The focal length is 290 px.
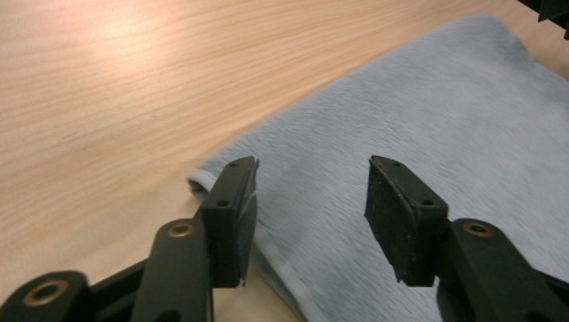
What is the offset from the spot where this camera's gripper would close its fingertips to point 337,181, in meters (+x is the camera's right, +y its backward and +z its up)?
(0.020, -0.052, -0.004)

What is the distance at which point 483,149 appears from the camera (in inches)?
8.58

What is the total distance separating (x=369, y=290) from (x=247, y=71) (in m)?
0.16

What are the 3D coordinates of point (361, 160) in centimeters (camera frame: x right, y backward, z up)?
(4.7, -17.9, 0.1)

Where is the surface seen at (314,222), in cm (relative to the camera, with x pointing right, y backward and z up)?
(1.5, -14.8, -3.1)

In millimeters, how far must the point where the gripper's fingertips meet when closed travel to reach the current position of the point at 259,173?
48

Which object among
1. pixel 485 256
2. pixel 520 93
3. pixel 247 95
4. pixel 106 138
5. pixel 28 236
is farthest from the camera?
pixel 520 93

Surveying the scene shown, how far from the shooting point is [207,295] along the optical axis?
51 millimetres

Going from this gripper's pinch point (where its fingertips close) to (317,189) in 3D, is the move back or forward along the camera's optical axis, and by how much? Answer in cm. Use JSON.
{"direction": "forward", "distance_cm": 4.7}

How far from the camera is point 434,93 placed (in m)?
0.24

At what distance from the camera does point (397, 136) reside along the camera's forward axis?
20.0 cm

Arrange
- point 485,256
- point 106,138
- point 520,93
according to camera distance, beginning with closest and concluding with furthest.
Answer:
point 485,256
point 106,138
point 520,93

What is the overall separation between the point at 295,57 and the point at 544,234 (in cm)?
21.2

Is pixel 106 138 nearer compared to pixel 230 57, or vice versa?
pixel 106 138

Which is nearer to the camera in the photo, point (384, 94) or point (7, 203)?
point (7, 203)

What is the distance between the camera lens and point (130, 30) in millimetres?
202

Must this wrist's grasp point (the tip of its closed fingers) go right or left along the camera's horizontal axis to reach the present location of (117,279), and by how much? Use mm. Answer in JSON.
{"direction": "left", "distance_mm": 46}

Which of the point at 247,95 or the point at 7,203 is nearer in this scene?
the point at 7,203

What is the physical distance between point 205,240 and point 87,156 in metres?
0.12

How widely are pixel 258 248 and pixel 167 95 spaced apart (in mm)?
113

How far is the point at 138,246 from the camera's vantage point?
0.13 metres

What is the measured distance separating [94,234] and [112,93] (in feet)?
0.28

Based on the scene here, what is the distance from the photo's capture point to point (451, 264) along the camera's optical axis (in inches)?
2.60

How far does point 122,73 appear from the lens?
7.07 inches

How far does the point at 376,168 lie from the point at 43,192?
0.14m

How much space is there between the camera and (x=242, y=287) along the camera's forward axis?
0.13 meters

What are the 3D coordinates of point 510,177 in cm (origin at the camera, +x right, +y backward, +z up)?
(16.3, -20.9, -1.2)
